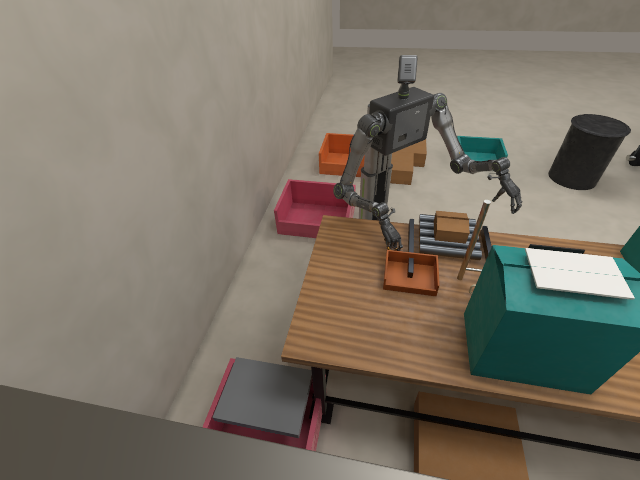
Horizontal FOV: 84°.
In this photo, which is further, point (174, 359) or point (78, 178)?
point (174, 359)

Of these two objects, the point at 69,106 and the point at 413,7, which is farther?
the point at 413,7

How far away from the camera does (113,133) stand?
1587 millimetres

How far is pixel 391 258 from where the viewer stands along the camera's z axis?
80.46 inches

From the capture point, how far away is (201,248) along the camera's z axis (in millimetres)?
2490

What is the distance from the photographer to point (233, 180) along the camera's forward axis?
288.9 cm

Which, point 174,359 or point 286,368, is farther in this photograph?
point 174,359

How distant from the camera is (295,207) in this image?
3758 mm

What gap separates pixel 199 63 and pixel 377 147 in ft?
4.017

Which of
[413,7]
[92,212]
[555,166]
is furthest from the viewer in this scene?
[413,7]

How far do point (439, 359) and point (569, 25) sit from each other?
32.739ft

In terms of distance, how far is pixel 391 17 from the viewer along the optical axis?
872.8 cm

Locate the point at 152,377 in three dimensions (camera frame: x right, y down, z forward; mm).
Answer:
(-983, 807, 2083)

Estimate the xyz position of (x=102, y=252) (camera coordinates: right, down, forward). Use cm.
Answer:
(-98.0, 5.6, 160.0)

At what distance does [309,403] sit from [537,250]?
1.638m

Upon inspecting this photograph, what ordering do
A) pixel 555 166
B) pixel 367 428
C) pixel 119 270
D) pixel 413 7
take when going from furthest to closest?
pixel 413 7, pixel 555 166, pixel 367 428, pixel 119 270

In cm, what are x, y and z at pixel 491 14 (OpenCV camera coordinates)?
(400.9, -527.2, 830.0)

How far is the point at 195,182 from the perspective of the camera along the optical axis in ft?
7.598

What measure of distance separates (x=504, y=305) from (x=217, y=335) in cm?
208.7

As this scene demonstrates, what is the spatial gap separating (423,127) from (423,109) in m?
0.126

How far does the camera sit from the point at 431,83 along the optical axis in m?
6.214

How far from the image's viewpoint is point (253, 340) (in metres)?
2.650

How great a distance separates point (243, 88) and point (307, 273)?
1.750 metres
